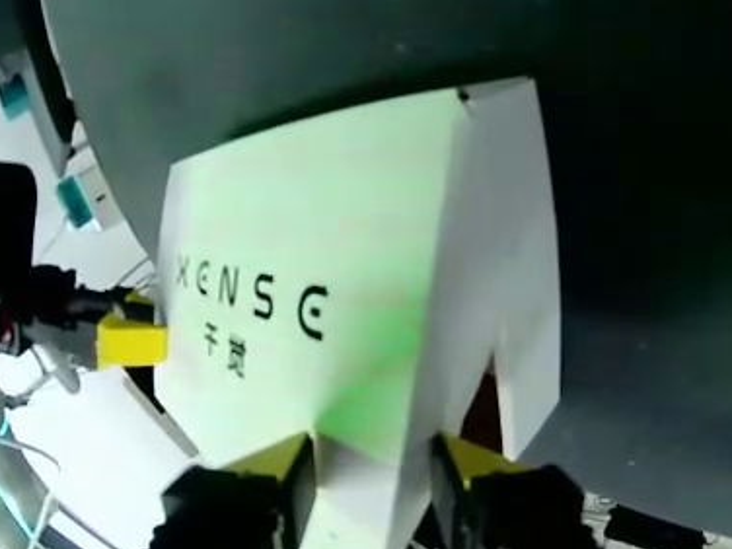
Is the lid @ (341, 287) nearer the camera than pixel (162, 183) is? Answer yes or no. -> Yes
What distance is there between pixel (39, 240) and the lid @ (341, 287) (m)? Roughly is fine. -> Roughly 3.07 metres
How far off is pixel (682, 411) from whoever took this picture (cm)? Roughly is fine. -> Roughly 12 centimetres
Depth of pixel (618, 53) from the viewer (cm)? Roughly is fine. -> Roughly 8 centimetres
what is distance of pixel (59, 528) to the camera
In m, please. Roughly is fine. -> Roughly 2.27 metres
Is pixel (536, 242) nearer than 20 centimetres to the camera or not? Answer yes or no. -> Yes
